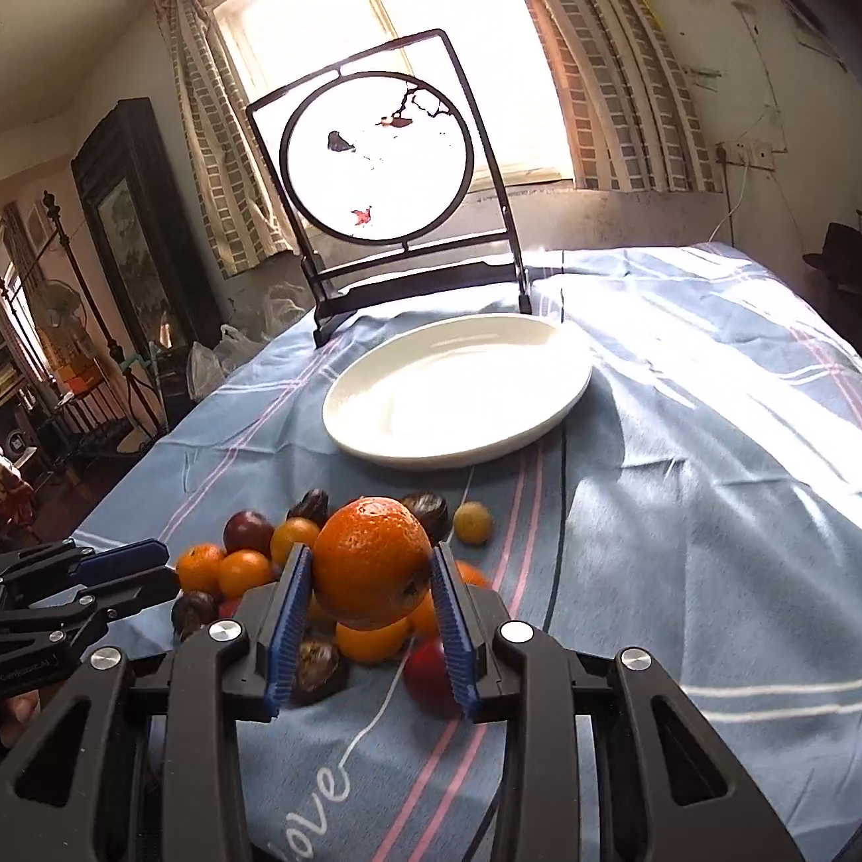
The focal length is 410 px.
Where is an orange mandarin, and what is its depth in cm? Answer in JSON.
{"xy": [372, 562], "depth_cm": 11.5}
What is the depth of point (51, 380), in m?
2.71
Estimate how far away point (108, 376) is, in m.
2.19
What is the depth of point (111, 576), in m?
0.18
